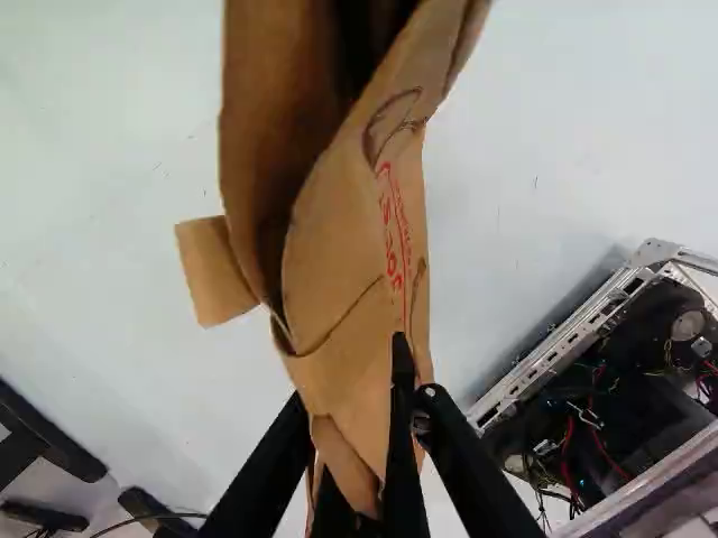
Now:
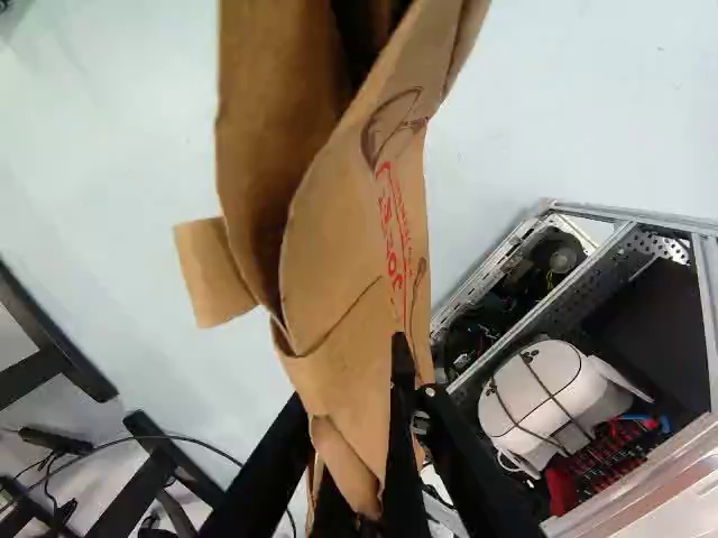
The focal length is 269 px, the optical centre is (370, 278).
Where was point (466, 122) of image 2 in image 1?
[550, 139]
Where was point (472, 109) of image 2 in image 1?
[560, 121]
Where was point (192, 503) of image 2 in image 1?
out of view
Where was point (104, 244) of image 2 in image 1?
[71, 309]
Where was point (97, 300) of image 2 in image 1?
[70, 373]
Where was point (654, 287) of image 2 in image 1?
out of view
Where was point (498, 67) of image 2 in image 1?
[597, 66]
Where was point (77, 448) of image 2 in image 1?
[71, 527]
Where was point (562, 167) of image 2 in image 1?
[666, 195]
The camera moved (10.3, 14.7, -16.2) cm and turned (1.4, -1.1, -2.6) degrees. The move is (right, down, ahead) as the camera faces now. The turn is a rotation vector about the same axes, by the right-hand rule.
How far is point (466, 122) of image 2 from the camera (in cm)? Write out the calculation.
Match in image 1: (550, 139)
Lens distortion: small
Without the rotation = (550, 139) rotated by (-1.4, 1.1, 2.6) degrees = (561, 154)
Disparity in x = 561 - 466 = 95 px
Pixels from centre = 561 - 370 = 191 px
Depth = (focal length × move right - pixels from centre × move ahead) / disparity = (269 × 10.3 - 191 × (-16.2)) / 95 = (2770.7 - (-3094.2)) / 95 = 5864.9 / 95 = 61.7 cm
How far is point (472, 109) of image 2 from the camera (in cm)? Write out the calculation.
Match in image 1: (560, 121)
Lens distortion: small
Without the rotation = (560, 121) rotated by (-1.4, 1.1, 2.6) degrees = (572, 136)
Disparity in x = 572 - 472 = 100 px
Pixels from centre = 572 - 370 = 202 px
Depth = (focal length × move right - pixels from centre × move ahead) / disparity = (269 × 10.3 - 202 × (-16.2)) / 100 = (2770.7 - (-3272.4)) / 100 = 6043.1 / 100 = 60.4 cm
